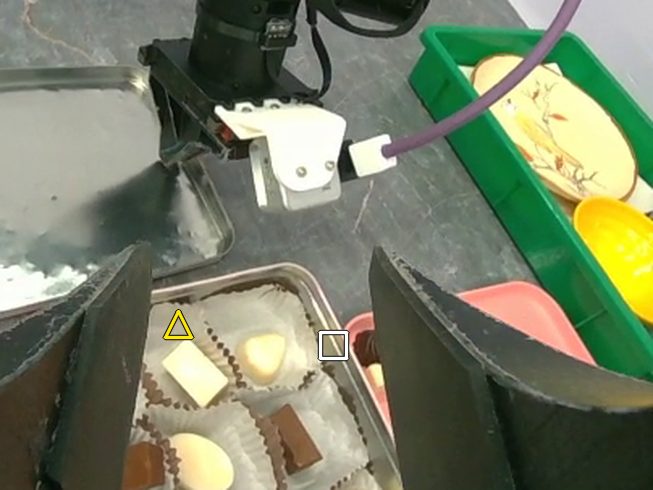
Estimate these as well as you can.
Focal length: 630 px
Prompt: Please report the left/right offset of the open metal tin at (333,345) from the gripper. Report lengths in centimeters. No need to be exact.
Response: Right: 4 centimetres

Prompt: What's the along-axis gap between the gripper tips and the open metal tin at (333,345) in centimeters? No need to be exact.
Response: 9 centimetres

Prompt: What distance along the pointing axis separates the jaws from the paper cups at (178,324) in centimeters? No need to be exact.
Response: 9 centimetres

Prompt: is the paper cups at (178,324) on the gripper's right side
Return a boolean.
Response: False

